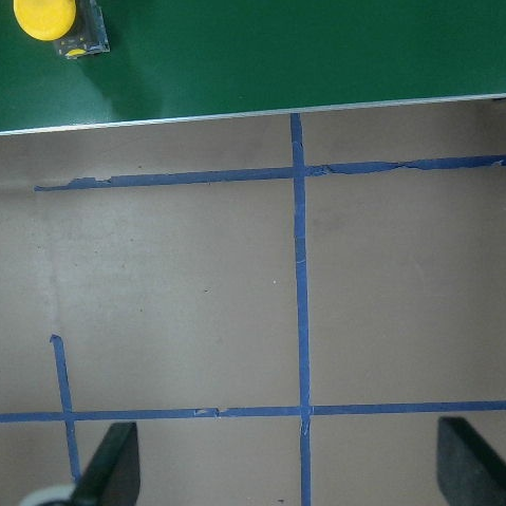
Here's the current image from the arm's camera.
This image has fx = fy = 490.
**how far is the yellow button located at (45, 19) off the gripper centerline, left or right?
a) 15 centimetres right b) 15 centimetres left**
b

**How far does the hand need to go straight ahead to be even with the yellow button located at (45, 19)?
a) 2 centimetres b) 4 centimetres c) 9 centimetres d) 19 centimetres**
d

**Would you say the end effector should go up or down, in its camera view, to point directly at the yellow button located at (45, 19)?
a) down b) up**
b

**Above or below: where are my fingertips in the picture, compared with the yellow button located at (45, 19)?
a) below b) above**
a

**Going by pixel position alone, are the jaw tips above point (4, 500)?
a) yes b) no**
a

